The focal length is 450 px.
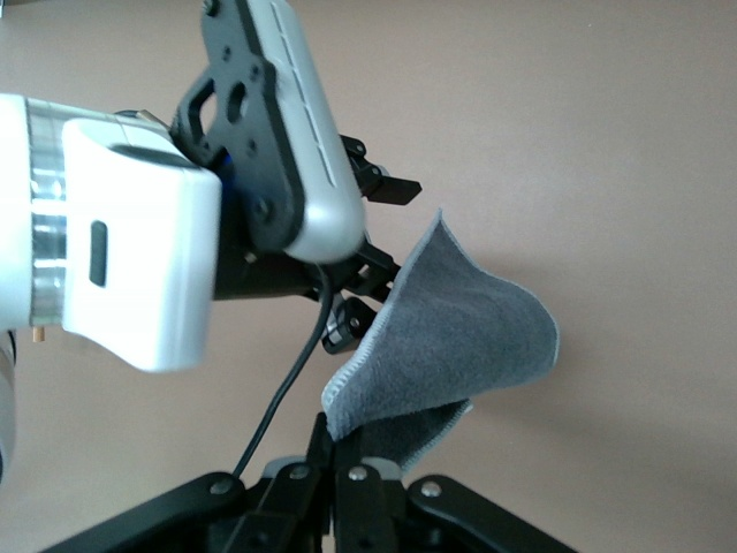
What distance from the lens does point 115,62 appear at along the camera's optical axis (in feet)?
2.616

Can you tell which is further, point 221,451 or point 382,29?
point 221,451

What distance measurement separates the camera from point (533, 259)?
512 millimetres

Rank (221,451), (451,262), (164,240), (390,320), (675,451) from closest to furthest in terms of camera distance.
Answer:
1. (164,240)
2. (390,320)
3. (451,262)
4. (675,451)
5. (221,451)

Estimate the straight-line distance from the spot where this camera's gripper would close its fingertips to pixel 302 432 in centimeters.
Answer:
51.3

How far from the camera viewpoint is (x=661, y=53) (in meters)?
0.458

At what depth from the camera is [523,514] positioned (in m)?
0.519

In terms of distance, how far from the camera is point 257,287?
18.7 cm

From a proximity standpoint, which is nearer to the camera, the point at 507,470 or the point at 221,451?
the point at 507,470

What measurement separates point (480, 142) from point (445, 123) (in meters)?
0.052

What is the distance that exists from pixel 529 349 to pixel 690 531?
1.336ft

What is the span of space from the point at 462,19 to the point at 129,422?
831 mm

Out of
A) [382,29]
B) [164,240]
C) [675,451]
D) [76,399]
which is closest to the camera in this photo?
[164,240]

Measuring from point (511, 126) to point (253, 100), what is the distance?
1.458 ft

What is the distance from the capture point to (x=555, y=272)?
50.2 cm

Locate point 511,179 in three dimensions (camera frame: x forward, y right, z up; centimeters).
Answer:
(52.0, 16.4, 11.6)

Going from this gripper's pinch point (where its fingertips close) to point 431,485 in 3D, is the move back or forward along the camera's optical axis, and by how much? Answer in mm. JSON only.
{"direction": "back", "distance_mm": 55}

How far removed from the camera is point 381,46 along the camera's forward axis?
1.923ft

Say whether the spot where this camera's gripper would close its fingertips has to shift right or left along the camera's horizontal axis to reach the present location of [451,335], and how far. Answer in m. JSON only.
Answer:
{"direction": "right", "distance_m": 0.043}

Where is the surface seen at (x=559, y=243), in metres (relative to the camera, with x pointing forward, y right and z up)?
(0.501, 0.211, 0.039)

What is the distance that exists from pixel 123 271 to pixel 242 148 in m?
0.055

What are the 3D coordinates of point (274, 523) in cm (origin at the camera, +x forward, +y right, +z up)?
(9.1, -2.0, -5.1)

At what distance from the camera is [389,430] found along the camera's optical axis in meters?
0.170

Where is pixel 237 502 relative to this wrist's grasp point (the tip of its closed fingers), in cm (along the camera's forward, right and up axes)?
(-5.6, -2.2, 0.5)

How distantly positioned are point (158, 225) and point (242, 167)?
0.035 m

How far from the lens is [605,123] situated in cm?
48.0

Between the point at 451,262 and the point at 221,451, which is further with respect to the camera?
the point at 221,451
